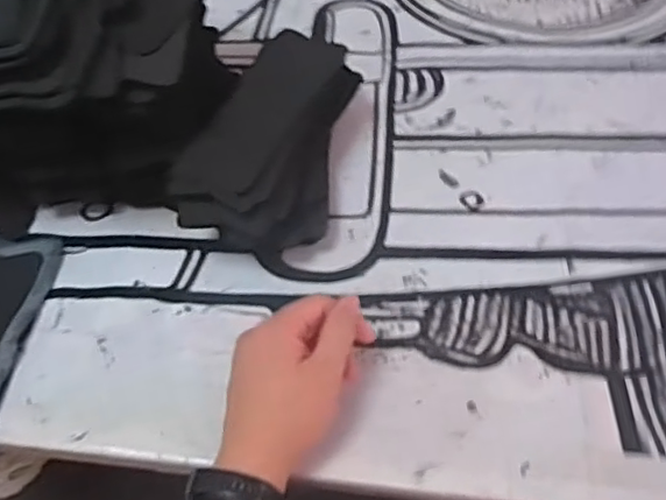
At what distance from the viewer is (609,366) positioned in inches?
20.80

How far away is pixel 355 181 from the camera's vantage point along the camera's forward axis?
672 mm

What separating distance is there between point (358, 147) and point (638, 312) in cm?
29.8

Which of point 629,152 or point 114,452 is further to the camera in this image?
point 629,152

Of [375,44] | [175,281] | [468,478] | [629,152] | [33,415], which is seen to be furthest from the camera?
[375,44]

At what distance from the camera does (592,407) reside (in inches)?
19.98

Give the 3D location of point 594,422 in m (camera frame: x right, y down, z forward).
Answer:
(0.183, 0.121, 0.500)

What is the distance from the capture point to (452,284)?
23.01 inches

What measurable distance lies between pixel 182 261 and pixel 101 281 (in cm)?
7.0

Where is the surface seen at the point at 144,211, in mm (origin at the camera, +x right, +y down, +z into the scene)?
(-179, -37, 669)

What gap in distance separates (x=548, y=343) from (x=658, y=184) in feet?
0.678

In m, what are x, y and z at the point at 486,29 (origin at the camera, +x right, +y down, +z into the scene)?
(0.178, -0.256, 0.829)

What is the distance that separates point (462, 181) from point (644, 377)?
23.7cm

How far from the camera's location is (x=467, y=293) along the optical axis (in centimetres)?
57.8

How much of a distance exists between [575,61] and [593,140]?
0.141 meters

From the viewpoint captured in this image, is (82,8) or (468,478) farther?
(82,8)

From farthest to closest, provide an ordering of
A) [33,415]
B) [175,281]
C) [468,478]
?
1. [175,281]
2. [33,415]
3. [468,478]

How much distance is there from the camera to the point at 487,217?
636mm

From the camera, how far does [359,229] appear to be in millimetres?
631

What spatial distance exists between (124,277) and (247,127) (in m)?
0.168

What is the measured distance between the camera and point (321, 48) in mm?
644

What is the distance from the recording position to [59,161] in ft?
1.910

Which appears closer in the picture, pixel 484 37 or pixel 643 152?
pixel 643 152
